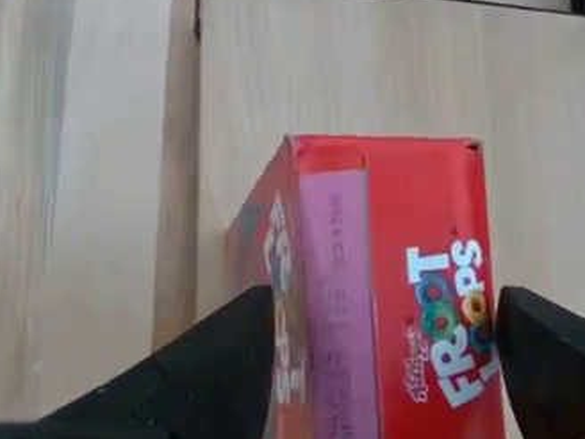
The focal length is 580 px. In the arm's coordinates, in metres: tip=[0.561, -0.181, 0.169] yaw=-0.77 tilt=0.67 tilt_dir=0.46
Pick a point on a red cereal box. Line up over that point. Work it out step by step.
Red cereal box: at (373, 334)
Spot straight below the gripper: (388, 312)
Gap right in the picture ≈ -0.006 m
Gap up in the picture ≈ -0.005 m
Picture right, in the arm's axes = (cos(yaw), sin(yaw)) = (cos(-0.77), sin(-0.77)) = (0.718, -0.696)
Picture up, in the arm's axes = (-sin(yaw), cos(yaw)) = (0.696, 0.718)
Move = gap right * picture right + gap up * picture up = -0.006 * (0.718, -0.696) + (-0.005) * (0.696, 0.718) = (-0.008, 0.001) m
Target = tip + move = (0.561, -0.181) + (-0.008, 0.001) = (0.553, -0.180) m
Length of the move = sqrt((-0.008)^2 + 0.001^2) = 0.008 m
Lined up to begin with (within 0.02 m)? 0.008 < 0.02, so yes
